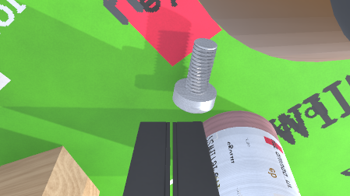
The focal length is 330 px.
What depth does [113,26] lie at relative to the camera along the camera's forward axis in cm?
16.4

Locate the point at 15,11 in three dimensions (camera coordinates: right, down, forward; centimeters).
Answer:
(-7.8, -4.2, 16.1)

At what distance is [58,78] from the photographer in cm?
18.3

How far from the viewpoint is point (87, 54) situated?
0.174m

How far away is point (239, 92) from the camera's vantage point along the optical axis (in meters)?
0.187

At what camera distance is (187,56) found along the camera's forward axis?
0.174 metres

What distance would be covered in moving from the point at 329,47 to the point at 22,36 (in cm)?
16.0

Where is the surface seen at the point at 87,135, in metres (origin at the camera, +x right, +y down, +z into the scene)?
(-0.055, 0.023, 0.207)

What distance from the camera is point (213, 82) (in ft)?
0.603

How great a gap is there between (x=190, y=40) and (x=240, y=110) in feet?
0.181

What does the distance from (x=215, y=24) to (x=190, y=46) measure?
0.018 meters

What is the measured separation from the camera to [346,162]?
0.721 ft

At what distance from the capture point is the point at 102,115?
19.7cm
